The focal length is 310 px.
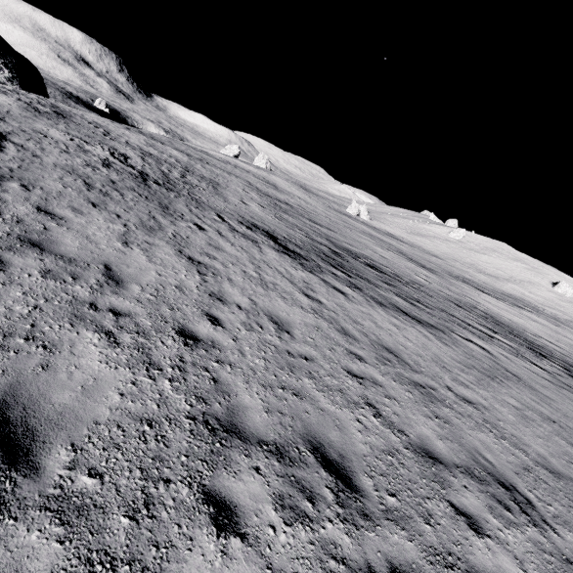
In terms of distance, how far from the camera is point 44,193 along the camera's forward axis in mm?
9243

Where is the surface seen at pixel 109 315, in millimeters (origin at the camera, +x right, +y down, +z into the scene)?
(-3243, 519, 5685)

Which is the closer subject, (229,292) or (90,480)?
(90,480)

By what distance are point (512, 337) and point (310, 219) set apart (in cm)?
2135

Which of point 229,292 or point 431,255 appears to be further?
point 431,255

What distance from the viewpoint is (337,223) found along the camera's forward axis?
43489mm

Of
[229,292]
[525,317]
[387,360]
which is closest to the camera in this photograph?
[229,292]

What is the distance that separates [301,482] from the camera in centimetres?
435

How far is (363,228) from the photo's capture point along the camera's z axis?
53232 mm

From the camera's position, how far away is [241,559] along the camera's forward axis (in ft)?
10.6

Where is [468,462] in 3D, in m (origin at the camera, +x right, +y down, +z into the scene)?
(3.73, 3.58, 6.52)

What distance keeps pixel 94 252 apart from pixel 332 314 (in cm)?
730

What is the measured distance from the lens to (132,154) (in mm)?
21618

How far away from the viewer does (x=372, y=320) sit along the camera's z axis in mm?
12119

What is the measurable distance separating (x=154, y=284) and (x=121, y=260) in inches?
45.9

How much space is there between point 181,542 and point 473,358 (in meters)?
13.6

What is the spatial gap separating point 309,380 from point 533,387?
39.7 feet

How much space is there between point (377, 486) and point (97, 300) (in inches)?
229

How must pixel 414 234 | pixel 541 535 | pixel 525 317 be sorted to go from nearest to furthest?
pixel 541 535 < pixel 525 317 < pixel 414 234

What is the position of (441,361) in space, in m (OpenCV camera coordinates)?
(5.54, 2.66, 11.32)

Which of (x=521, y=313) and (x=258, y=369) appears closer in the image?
(x=258, y=369)

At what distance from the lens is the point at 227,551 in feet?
10.6

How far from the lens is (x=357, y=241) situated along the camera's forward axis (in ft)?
116
